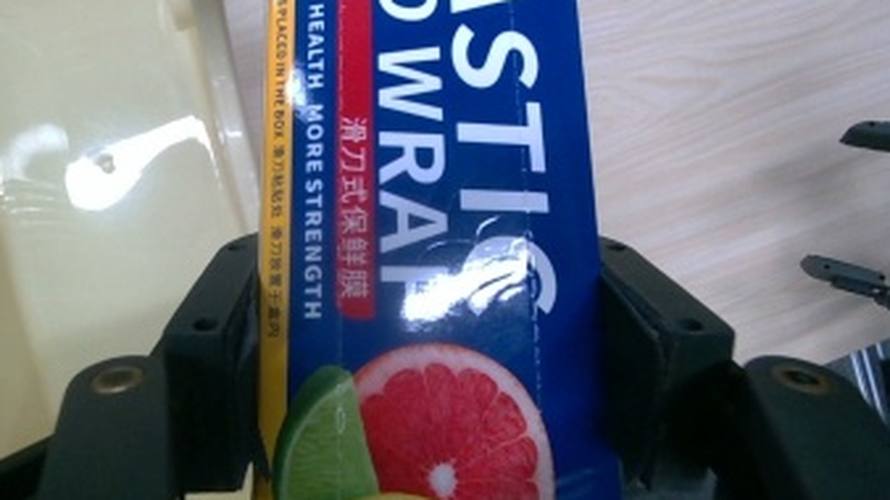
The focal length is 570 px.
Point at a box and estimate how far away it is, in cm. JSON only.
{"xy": [430, 256], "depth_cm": 8.7}
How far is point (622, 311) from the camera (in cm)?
8.3
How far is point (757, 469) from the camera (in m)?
0.064
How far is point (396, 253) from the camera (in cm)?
8.7
